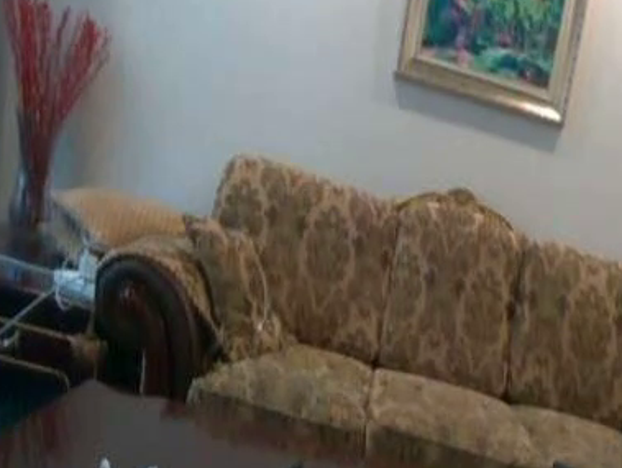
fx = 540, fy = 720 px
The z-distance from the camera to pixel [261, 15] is 246cm.
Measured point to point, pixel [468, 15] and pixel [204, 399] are 165cm apart.
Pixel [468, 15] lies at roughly 231cm from the camera.
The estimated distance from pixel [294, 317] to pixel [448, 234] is 66cm.
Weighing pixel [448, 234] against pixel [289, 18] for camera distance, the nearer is pixel [448, 234].
